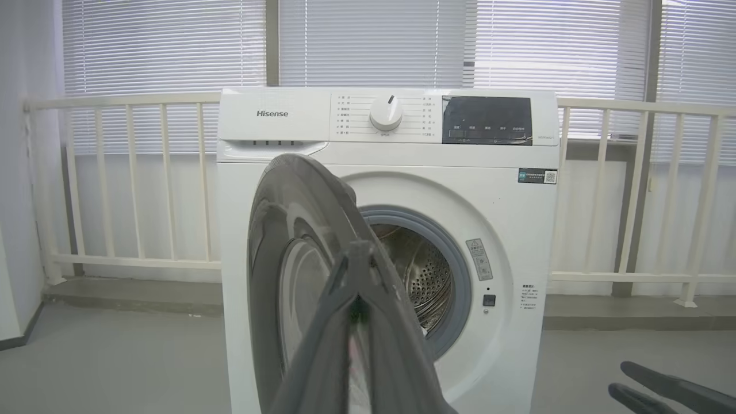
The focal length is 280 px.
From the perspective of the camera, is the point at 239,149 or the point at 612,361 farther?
the point at 612,361

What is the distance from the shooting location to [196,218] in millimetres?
1218

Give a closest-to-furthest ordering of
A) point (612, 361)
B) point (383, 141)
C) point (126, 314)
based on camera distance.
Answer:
point (383, 141) < point (612, 361) < point (126, 314)

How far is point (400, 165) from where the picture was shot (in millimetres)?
469

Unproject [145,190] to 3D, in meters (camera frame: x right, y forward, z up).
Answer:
(-0.973, 1.190, 0.048)

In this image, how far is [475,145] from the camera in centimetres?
46.2

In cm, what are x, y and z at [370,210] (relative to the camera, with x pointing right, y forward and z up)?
(0.5, 49.1, -1.7)

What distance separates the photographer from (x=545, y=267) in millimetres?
470

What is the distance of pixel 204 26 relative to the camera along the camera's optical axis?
3.742 ft

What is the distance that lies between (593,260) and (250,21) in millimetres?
1941

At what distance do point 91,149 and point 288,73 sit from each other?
918 millimetres

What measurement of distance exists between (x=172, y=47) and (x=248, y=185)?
111.9 cm

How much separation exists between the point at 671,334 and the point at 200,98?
2.188 metres

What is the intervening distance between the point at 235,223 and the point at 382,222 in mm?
256

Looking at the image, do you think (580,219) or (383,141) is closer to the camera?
(383,141)

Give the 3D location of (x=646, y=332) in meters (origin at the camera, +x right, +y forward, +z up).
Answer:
(1.205, 1.140, -0.568)

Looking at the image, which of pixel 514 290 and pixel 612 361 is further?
pixel 612 361

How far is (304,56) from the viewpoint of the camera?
1.167m

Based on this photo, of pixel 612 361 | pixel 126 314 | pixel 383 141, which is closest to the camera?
pixel 383 141

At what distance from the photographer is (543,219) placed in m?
0.464

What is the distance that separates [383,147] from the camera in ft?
1.539

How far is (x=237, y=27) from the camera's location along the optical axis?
114.3 cm

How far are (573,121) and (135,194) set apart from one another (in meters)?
1.985
